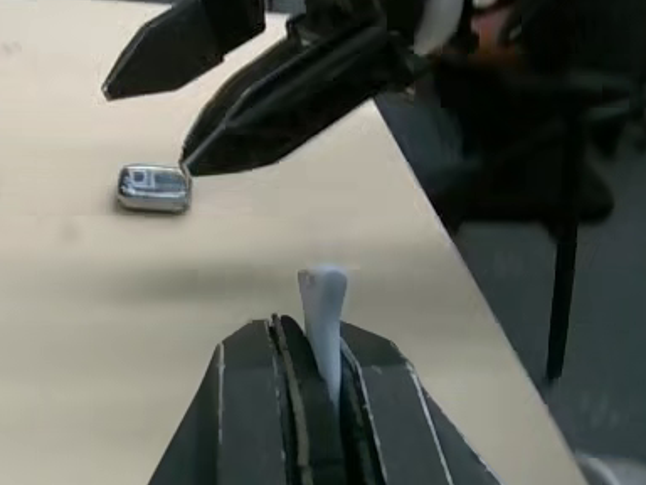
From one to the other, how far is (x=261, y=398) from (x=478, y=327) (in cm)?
26.2

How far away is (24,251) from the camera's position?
0.976ft

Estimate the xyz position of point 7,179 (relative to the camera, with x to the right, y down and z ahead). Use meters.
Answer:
(-0.171, -0.035, 0.344)

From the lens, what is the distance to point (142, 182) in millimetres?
338

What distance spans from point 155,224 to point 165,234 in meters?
0.010

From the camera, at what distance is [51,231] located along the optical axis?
0.314 m

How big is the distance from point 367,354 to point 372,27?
155 mm

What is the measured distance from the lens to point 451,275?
349 millimetres

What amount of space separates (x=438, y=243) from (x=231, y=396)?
1.027 feet

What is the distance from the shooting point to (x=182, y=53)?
24.3 centimetres

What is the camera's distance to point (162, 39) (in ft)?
0.778

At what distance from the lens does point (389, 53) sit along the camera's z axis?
0.701ft

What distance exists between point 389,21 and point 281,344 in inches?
6.19

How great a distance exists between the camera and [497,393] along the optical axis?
28.2 centimetres

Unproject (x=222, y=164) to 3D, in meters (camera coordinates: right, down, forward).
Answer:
(-0.031, -0.024, 0.202)

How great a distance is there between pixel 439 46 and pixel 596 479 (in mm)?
272

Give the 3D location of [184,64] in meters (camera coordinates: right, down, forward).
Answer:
(-0.052, -0.065, 0.244)

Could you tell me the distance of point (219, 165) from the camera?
0.660ft
